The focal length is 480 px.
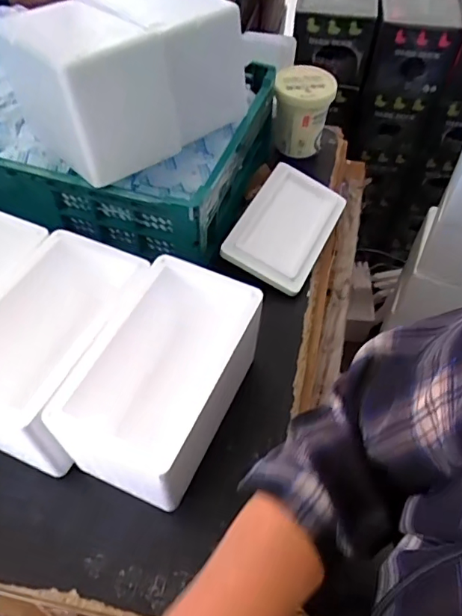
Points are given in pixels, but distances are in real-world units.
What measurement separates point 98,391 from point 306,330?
0.326 metres

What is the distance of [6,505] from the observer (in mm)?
576

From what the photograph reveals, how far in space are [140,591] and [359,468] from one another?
359 mm

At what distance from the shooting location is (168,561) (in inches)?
21.52

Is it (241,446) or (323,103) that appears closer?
(241,446)

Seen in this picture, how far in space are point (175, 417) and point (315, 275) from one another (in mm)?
372

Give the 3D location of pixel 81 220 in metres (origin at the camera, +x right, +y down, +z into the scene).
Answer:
(-0.229, -0.132, 0.768)

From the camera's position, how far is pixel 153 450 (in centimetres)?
56.2

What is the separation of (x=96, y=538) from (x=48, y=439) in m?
0.147

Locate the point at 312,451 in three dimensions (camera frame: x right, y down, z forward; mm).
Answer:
(56, 99, 326)

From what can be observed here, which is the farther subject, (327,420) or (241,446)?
(241,446)

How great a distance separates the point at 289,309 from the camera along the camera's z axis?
2.730 ft

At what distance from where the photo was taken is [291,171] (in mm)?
894

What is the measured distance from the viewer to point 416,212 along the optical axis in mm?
1445

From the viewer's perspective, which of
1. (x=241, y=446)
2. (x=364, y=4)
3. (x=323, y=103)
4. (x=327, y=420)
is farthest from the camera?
(x=364, y=4)

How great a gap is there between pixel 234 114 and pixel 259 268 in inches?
11.04

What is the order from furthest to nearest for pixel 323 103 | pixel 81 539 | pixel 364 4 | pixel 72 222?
pixel 364 4
pixel 323 103
pixel 72 222
pixel 81 539

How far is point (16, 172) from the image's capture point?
71.9cm

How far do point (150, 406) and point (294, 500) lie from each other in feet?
1.080

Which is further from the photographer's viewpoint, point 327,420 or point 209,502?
point 209,502

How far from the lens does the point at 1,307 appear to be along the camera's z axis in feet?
1.946

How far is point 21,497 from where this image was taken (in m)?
0.582

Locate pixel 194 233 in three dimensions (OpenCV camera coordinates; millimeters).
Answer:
(-53, -107, 725)
